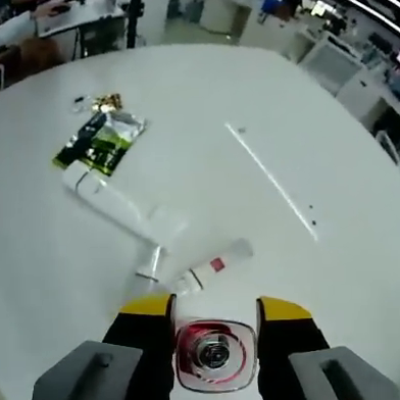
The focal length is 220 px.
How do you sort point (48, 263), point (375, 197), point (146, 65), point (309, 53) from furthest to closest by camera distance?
1. point (309, 53)
2. point (146, 65)
3. point (375, 197)
4. point (48, 263)

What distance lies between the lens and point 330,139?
49.0 cm

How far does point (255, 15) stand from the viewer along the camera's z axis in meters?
1.958

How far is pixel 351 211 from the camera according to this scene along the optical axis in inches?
14.62

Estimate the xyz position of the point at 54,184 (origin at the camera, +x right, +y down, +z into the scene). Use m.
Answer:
(-0.229, -0.024, 0.282)

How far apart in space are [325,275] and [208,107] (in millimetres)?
401

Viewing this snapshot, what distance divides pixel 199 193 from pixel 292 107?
0.412 m

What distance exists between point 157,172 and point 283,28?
2618mm

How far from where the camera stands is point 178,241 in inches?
10.98

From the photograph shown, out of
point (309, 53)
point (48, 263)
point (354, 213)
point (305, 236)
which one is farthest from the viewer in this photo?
point (309, 53)

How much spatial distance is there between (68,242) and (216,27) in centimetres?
402.1

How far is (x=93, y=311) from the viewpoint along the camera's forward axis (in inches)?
8.33

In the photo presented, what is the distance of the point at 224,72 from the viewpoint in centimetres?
55.2

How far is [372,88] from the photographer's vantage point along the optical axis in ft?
4.269

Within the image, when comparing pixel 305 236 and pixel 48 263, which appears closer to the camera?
pixel 48 263

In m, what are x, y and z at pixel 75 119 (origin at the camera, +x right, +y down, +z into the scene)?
(-0.249, -0.156, 0.356)

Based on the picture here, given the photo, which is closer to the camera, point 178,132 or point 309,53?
point 178,132

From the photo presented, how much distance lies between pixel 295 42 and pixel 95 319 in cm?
275.1

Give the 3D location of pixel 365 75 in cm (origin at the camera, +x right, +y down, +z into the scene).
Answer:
(165.3, -127.2, 142.8)

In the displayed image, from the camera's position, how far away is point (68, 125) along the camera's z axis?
13.58 inches

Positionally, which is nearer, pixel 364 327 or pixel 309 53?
pixel 364 327

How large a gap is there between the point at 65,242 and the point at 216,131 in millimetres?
326

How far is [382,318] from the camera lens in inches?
9.96
